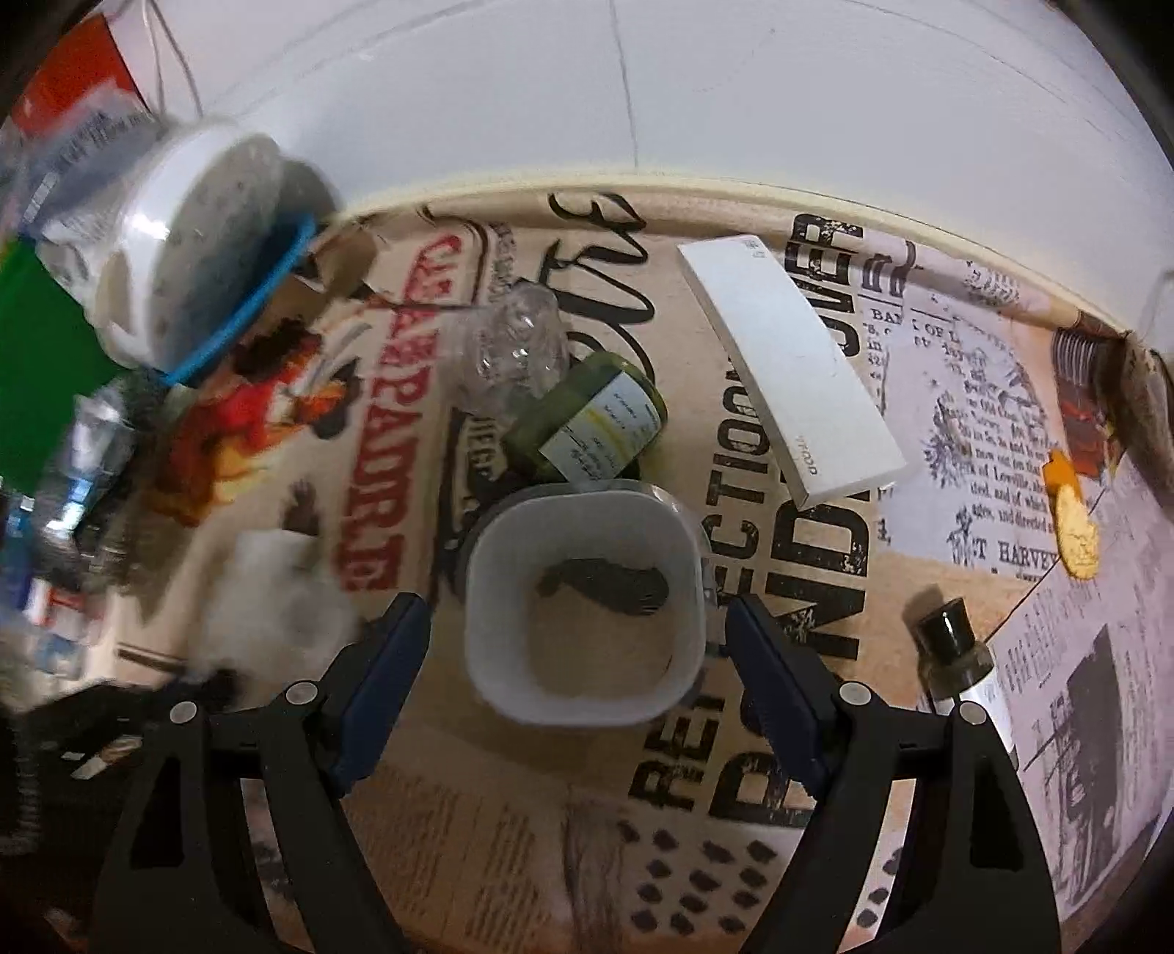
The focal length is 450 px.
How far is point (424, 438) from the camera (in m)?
0.21
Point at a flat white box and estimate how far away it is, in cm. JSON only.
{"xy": [789, 368], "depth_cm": 17.4}
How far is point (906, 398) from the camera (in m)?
0.17
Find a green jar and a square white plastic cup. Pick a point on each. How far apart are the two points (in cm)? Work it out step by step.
Green jar: pixel (595, 426), depth ~ 14.7 cm
Square white plastic cup: pixel (584, 610), depth ~ 15.9 cm
Offset across the image ~ 6.5 cm
Depth offset = 15.9 - 14.7 = 1.2 cm
Total distance = sqrt(offset across the image**2 + depth offset**2) = sqrt(6.5**2 + 1.2**2) = 6.6 cm
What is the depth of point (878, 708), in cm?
6.4
